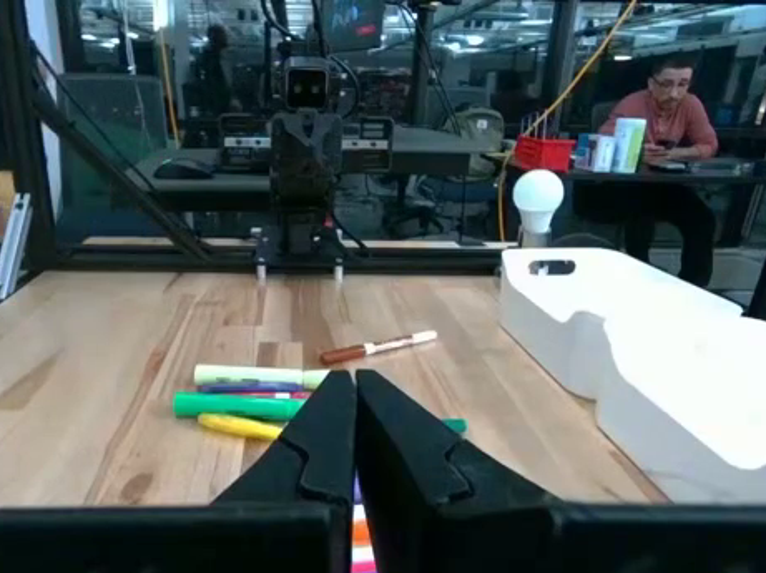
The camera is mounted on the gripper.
The Euclidean distance from the gripper fingertips to the yellow marker is 30.2 cm.
